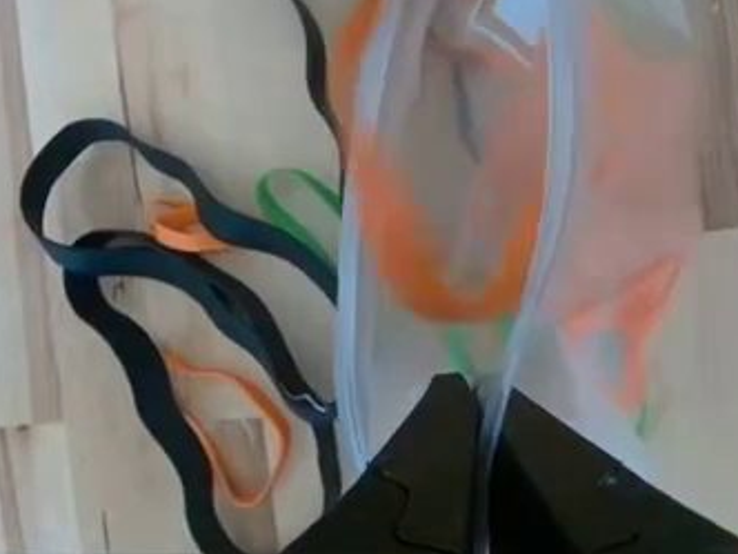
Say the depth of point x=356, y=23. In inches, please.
Around 10.0 in.
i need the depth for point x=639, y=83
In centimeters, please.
I'd estimate 22.6 cm.
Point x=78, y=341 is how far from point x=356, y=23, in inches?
Around 6.5 in, point to point.
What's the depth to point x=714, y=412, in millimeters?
Somewhere near 221 mm.
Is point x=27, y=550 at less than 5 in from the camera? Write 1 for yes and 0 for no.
0
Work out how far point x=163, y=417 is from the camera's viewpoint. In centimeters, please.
It's 27.2 cm away.
